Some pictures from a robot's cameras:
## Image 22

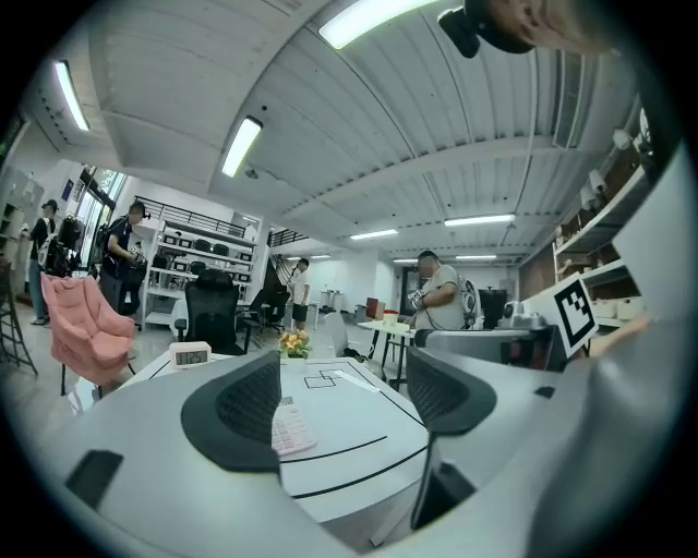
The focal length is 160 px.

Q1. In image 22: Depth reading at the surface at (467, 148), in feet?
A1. 4.5

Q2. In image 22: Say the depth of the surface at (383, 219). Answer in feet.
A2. 12.5

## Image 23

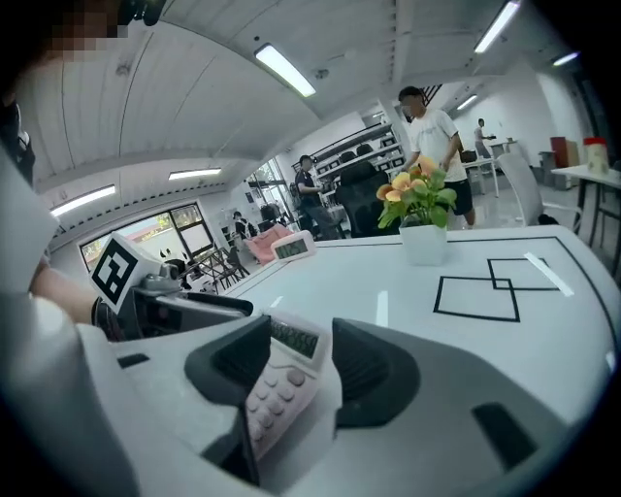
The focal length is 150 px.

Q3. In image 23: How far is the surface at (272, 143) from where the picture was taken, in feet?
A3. 10.8

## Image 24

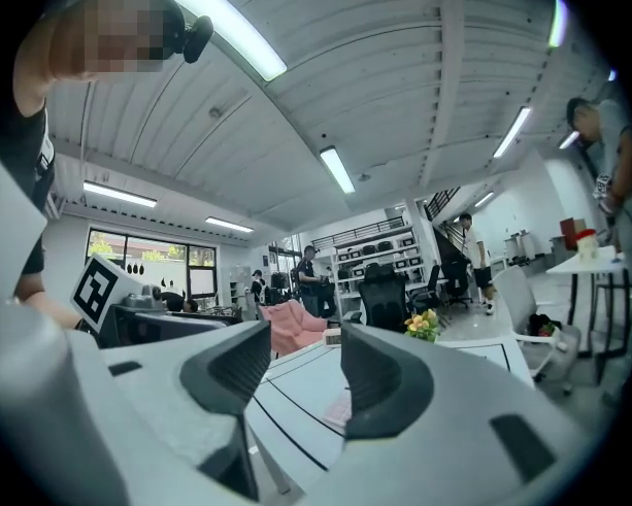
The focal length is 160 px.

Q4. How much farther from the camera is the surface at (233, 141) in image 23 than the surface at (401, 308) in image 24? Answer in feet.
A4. 3.3

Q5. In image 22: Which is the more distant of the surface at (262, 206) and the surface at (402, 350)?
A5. surface at (262, 206)

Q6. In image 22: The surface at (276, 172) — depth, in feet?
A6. 7.7

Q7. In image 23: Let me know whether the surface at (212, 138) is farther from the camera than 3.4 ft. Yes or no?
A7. Yes.

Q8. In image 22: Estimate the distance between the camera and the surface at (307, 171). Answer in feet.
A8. 7.7

